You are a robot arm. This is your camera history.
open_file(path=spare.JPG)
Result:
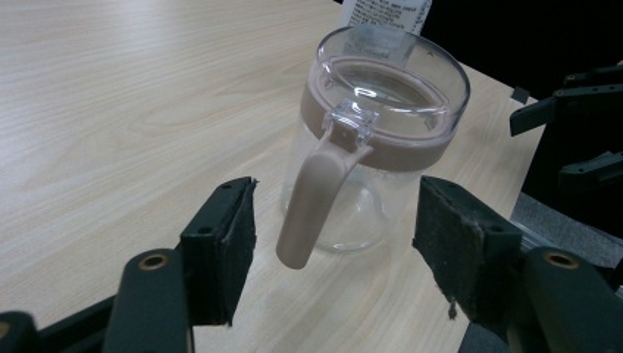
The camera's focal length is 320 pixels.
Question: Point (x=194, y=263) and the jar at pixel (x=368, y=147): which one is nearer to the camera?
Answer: point (x=194, y=263)

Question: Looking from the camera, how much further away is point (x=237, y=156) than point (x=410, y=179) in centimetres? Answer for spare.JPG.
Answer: 7.7 centimetres

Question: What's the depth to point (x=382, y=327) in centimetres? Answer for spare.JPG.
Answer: 17.4 centimetres

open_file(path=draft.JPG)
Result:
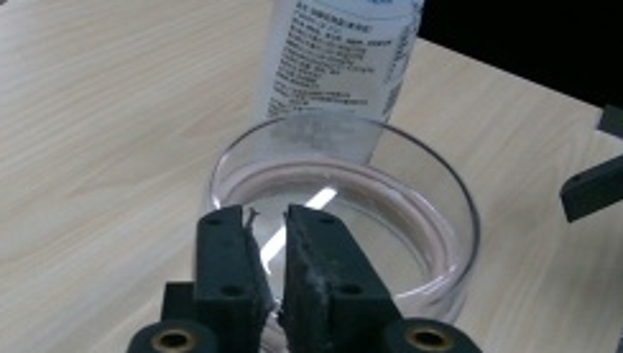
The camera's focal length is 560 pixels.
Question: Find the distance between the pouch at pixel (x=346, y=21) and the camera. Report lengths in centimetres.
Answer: 23.1 centimetres

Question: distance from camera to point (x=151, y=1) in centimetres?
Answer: 49.7 centimetres

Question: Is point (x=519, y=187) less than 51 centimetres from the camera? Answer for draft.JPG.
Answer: yep

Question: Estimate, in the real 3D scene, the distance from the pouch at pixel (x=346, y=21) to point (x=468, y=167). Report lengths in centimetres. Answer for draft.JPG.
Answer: 18.4 centimetres

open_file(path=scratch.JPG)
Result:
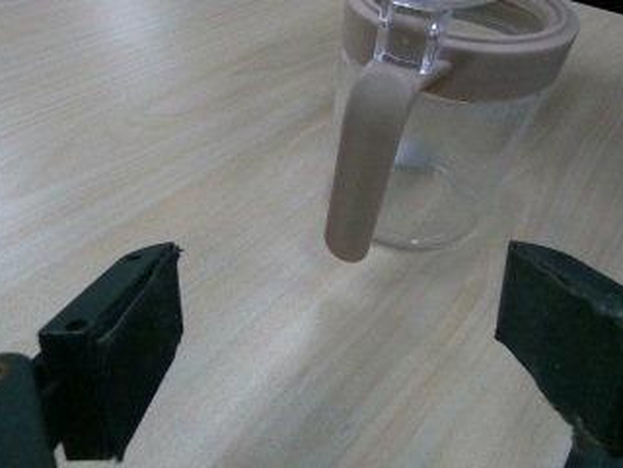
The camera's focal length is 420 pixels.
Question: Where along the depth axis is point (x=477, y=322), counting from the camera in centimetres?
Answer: 16.9 centimetres

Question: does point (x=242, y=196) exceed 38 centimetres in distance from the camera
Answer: nope

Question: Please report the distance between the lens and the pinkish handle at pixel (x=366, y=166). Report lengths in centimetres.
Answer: 12.9 centimetres

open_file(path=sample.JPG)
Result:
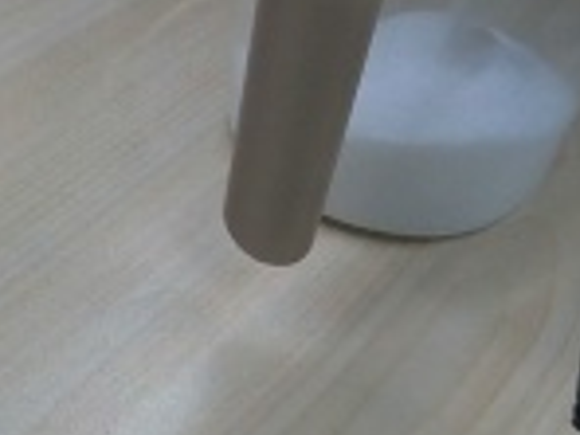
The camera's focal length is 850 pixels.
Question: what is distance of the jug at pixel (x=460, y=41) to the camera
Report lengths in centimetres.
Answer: 15.6 centimetres

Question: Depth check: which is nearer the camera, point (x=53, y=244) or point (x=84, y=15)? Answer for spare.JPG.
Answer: point (x=53, y=244)

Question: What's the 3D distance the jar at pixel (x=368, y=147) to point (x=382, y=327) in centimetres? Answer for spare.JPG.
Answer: 10.4 centimetres

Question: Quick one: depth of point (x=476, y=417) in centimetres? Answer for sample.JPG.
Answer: 16.7 centimetres

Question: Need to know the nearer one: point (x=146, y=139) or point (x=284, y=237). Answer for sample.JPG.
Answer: point (x=284, y=237)

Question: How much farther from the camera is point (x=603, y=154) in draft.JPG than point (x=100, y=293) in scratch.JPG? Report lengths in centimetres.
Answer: 35.1 centimetres

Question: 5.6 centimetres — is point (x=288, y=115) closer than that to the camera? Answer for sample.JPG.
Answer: nope

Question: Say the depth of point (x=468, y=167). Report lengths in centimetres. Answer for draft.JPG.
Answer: 38.3 centimetres

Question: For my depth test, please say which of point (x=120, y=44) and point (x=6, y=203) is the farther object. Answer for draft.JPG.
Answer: point (x=120, y=44)

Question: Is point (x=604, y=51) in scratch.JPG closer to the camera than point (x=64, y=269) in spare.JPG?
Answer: nope

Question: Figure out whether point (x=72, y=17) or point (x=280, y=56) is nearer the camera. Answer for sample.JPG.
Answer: point (x=280, y=56)

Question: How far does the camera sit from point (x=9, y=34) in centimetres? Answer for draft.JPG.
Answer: 40.1 centimetres

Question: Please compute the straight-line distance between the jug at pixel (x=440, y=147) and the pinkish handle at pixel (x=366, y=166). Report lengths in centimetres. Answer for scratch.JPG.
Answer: 3.9 centimetres

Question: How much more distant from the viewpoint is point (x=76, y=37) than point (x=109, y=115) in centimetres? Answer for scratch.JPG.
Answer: 6.7 centimetres

